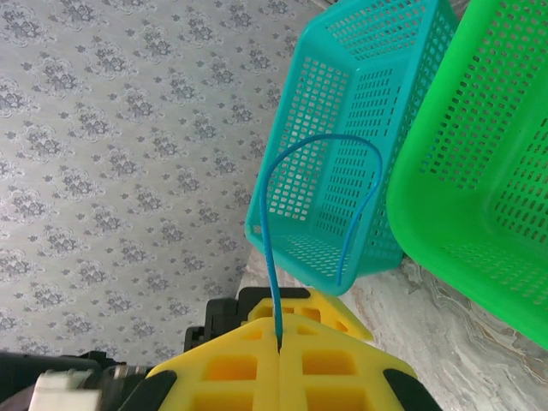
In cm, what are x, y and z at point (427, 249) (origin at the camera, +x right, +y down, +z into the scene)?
(12.0, 3.5, 26.3)

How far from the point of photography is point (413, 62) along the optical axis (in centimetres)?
30.4

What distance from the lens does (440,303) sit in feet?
1.12

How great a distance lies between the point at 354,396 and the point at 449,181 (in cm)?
29.8

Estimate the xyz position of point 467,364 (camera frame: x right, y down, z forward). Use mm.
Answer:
(178, 147, 307)

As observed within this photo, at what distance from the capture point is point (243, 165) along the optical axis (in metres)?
0.74

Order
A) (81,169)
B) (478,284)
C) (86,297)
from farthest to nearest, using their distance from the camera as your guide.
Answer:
(86,297) > (81,169) > (478,284)

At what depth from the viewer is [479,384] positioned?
0.29m

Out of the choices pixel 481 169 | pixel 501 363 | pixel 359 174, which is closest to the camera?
pixel 501 363

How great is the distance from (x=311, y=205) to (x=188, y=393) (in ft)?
1.65

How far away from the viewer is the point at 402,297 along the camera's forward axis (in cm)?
38.3

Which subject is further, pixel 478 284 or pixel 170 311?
pixel 170 311

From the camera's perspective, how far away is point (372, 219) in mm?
308

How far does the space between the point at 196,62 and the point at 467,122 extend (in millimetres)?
517

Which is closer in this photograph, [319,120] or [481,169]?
[481,169]

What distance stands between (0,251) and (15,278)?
0.192 feet

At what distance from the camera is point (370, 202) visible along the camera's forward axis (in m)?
0.32

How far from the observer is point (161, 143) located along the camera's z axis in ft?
2.15

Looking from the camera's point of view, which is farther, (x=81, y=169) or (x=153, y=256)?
(x=153, y=256)

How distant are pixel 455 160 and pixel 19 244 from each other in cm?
70.3

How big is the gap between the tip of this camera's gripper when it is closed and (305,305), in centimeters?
8.7

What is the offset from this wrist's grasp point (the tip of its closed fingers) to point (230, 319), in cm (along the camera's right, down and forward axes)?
(-2.5, 2.7, 8.9)

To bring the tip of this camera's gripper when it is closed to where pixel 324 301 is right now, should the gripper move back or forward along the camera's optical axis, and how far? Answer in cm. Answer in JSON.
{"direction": "forward", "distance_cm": 8.2}

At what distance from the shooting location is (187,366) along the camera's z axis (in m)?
0.07

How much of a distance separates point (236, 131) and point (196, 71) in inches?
5.56

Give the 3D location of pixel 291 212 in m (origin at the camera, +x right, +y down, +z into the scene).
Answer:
(0.027, 0.011, 0.551)

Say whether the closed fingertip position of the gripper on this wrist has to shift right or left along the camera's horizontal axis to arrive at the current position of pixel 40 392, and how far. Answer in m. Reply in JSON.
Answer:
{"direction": "left", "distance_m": 0.120}
